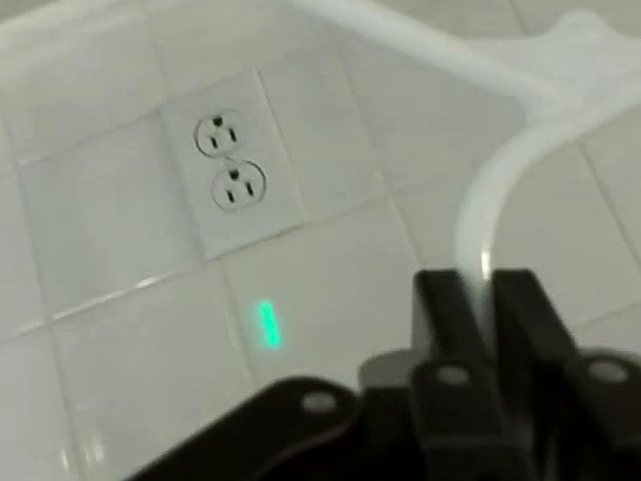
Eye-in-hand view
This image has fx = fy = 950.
Q1. What is the Euclidean distance between the spot at (441, 414) and the spot at (155, 363) (centimetres)? Leave out the unit.
A1. 49.3

Q2. Locate the wall outlet with one point.
A2. (230, 159)

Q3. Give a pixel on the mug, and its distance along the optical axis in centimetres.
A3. Not in this picture.

Q4. In this photo, does the spot at (246, 102) lie less than 90 centimetres from the point the shot was taken from?
A4. Yep.

